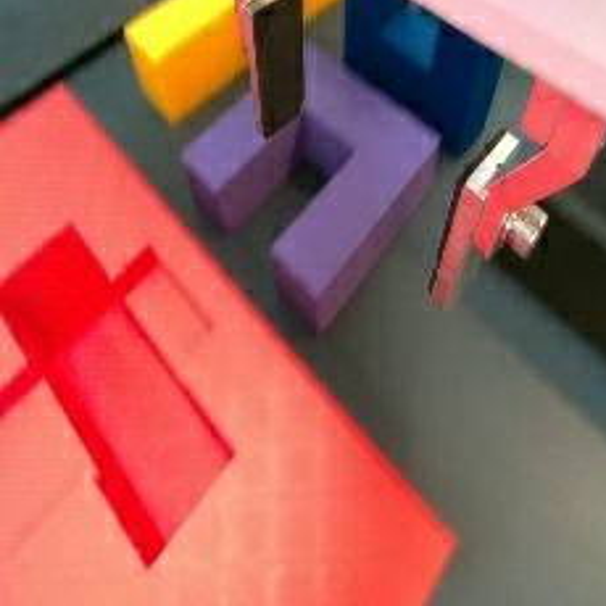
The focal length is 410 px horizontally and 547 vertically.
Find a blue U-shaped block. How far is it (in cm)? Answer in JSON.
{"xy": [433, 69], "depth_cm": 23.7}
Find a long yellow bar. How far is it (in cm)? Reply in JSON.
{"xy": [185, 48], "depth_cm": 25.1}
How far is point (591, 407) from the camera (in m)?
0.192
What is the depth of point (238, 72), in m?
0.291
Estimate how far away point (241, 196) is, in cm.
22.4
